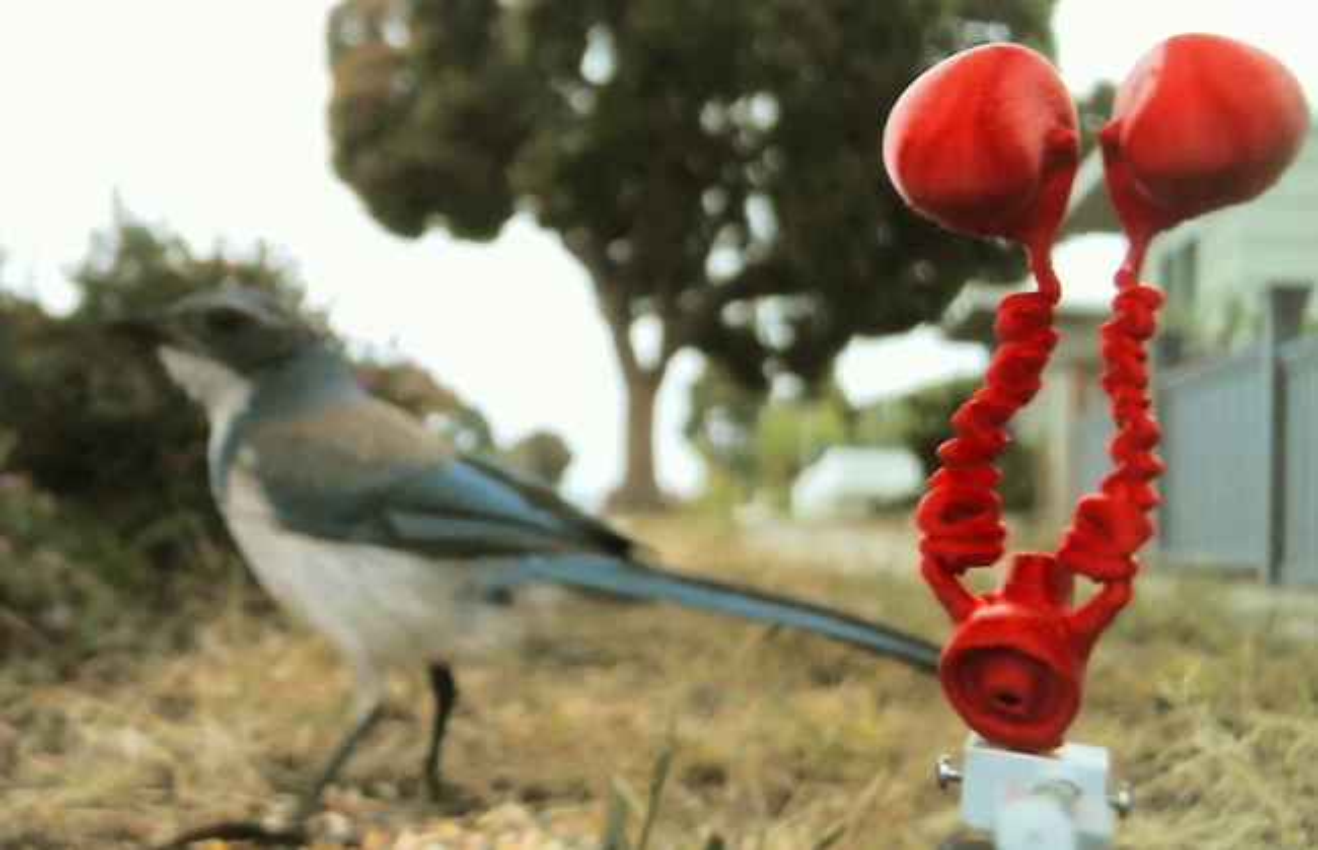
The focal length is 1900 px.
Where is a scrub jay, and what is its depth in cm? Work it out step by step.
Position in the image: (404, 520)
Edges: (118, 325), (927, 672)
Span in pixels = sqrt((927 - 118)^2 + (672 - 325)^2) = 880 px
Real span ≈ 25.5 cm
Distance from the camera = focal length * real span / span in pixels = 1900 * 25.5 / 880 = 55.1 cm
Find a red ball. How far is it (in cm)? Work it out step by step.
Position in the image: (986, 143)
Edges: (929, 69), (1053, 232)
Span in pixels = sqrt((1053 - 929)^2 + (232 - 69)^2) = 205 px
Real span ≈ 4.0 cm
Distance from the camera = focal length * real span / span in pixels = 1900 * 4.0 / 205 = 37.1 cm
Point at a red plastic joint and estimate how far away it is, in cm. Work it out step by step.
Position in the image: (1018, 193)
Edges: (994, 741), (1164, 41)
Span in pixels = sqrt((1164 - 994)^2 + (741 - 41)^2) = 720 px
Real span ≈ 14.3 cm
Distance from the camera = focal length * real span / span in pixels = 1900 * 14.3 / 720 = 37.7 cm
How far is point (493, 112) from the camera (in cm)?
72.1
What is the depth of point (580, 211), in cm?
68.4
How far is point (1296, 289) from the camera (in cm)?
49.8
